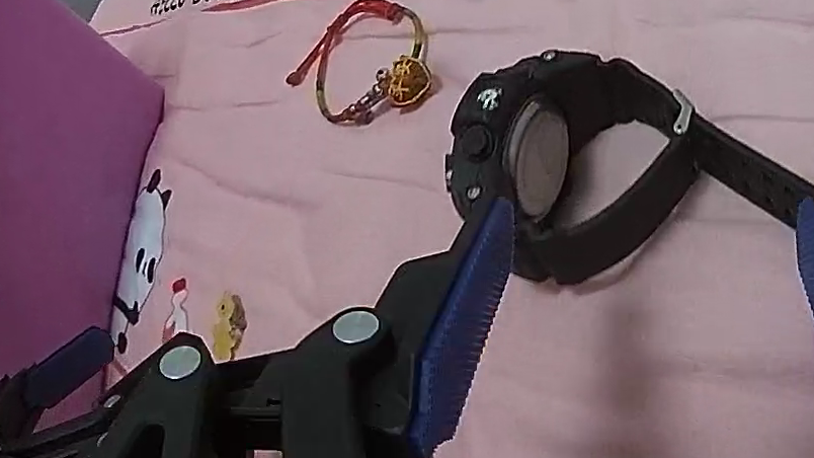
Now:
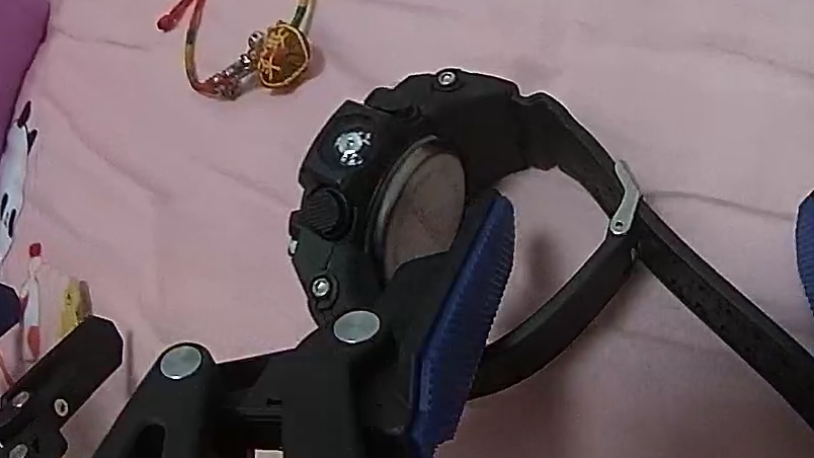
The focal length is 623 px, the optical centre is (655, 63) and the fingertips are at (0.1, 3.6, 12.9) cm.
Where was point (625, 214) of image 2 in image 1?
[682, 121]
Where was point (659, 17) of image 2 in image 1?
[692, 4]
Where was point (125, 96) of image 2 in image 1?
[259, 142]
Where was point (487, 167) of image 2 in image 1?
[584, 121]
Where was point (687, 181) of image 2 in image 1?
[728, 107]
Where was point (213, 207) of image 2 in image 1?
[358, 204]
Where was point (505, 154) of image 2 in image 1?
[597, 108]
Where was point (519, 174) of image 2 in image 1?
[607, 130]
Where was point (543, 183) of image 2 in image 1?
[622, 134]
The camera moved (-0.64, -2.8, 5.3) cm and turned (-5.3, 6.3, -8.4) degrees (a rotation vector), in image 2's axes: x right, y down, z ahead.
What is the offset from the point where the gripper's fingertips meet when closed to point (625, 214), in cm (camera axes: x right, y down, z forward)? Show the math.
Same point in image 1: (682, 121)
Lens distortion: small
With the camera's turn undone = (682, 121) rotated by (5.3, -6.3, 8.4) degrees = (609, 62)
Disparity in y = 62 - 214 = -152 px
Pixels from centre = 62 - 63 = -1 px
Depth = (focal length * move down - pixels from centre * move ahead) / disparity = (623 * (-2.8) - (-1) * 5.3) / (-152) = (-1744.4 - (-5.3)) / (-152) = -1739.1 / (-152) = 11.4 cm
Right of the camera = (x - centre x) * depth / focal length = (625 - 655) * 11.4 / 623 = -0.5 cm
Down from the camera = (y - centre y) * depth / focal length = (214 - 63) * 11.4 / 623 = 2.8 cm
Offset = (right, down, depth) - fingertips = (-0.5, 2.8, 11.4) - (0.1, 3.6, 12.9) = (-0.6, -0.8, -1.5) cm
Between the fingers? maybe
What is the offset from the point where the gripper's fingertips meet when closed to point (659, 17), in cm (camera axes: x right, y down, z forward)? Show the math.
Same point in image 1: (692, 4)
Lens distortion: small
With the camera's turn undone = (692, 4) rotated by (5.3, -6.3, 8.4) degrees = (636, -53)
Disparity in y = -53 - 17 = -70 px
Pixels from centre = -53 - 63 = -116 px
Depth = (focal length * move down - pixels from centre * move ahead) / disparity = (623 * (-2.8) - (-116) * 5.3) / (-70) = (-1744.4 - (-614.8)) / (-70) = -1129.6 / (-70) = 16.1 cm
Right of the camera = (x - centre x) * depth / focal length = (659 - 655) * 16.1 / 623 = 0.1 cm
Down from the camera = (y - centre y) * depth / focal length = (17 - 63) * 16.1 / 623 = -1.2 cm
Offset = (right, down, depth) - fingertips = (0.1, -1.2, 16.1) - (0.1, 3.6, 12.9) = (0.0, -4.8, 3.2) cm
Between the fingers? no
